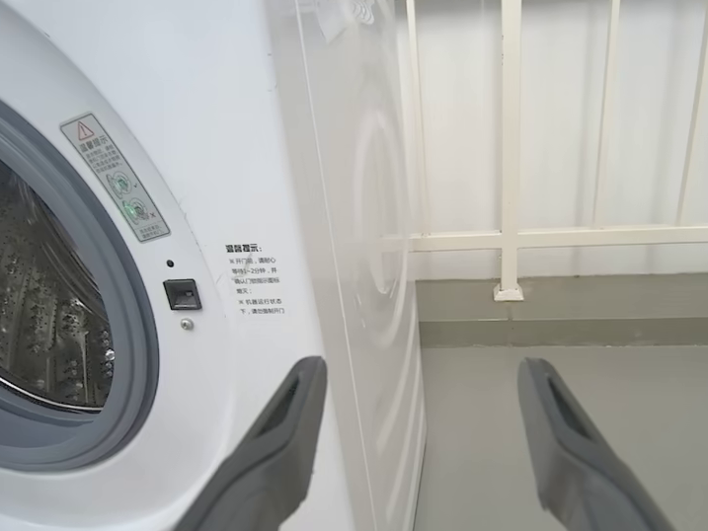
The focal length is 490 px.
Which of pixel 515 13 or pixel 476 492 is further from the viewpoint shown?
pixel 515 13

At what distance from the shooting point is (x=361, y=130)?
1.403 ft

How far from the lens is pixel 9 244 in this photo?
2.191 ft

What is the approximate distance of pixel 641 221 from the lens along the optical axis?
109.1 centimetres

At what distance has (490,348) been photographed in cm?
108.2

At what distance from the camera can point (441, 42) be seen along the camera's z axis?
1.059m

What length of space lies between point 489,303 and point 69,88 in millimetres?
1000

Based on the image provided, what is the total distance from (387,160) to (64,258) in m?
0.475

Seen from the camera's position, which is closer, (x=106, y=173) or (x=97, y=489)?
(x=106, y=173)

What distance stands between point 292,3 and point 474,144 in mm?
907

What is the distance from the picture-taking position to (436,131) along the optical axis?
112.8cm

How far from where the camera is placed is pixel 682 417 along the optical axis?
798 mm

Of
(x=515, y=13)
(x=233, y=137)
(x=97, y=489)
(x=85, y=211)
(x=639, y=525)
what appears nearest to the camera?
(x=639, y=525)

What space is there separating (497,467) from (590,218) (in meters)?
0.670

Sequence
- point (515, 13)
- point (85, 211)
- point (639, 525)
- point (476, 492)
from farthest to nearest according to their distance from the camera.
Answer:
point (515, 13), point (476, 492), point (85, 211), point (639, 525)

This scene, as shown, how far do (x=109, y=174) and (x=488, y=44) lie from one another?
37.07 inches

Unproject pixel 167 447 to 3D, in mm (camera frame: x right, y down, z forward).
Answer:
(-150, 147, 397)

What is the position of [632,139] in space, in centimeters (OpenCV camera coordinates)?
(62.2, -28.4, 103.6)

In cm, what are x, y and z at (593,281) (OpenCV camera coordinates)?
(62.9, 4.2, 121.4)

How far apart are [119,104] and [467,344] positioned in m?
0.954

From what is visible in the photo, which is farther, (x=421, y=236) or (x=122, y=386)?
(x=421, y=236)

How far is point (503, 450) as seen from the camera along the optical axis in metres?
0.784

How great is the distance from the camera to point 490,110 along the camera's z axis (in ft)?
3.549
